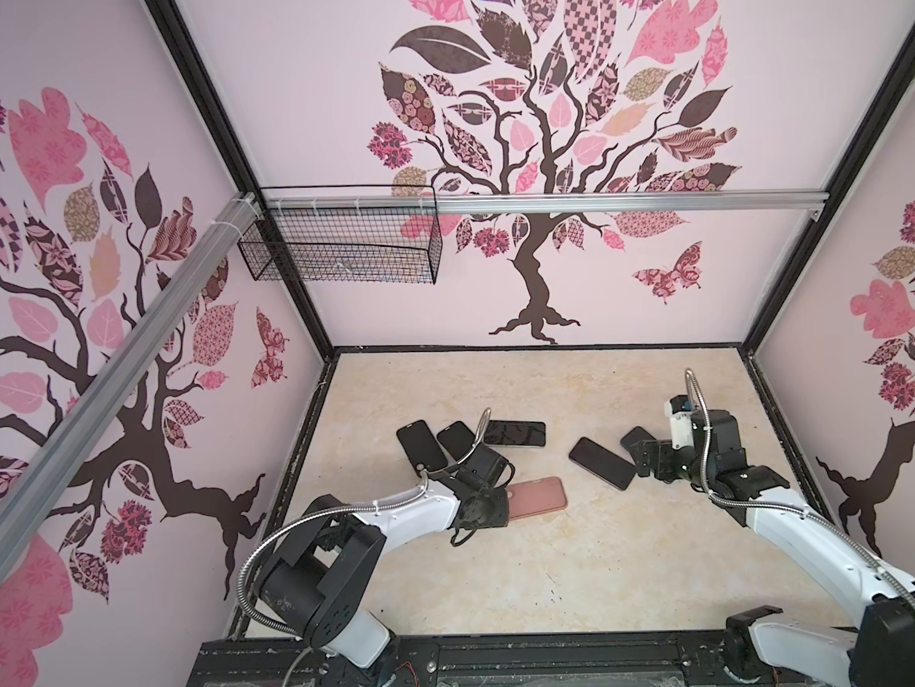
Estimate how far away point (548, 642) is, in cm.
78.5
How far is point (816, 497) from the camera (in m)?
1.006
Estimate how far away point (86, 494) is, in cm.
57.8
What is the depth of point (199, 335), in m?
0.782
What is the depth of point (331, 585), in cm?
44.3
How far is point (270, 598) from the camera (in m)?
0.456
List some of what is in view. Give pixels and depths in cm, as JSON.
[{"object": "purple smartphone black screen", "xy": [606, 463], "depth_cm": 100.6}, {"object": "black wire basket", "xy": [312, 233], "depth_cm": 96.8}, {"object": "black base frame", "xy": [691, 663], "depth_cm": 74.8}, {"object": "aluminium rail left diagonal", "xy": [171, 316], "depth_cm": 67.4}, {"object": "black phone case", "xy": [424, 454], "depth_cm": 101.9}, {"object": "black phone case horizontal", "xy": [537, 433], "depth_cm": 106.0}]
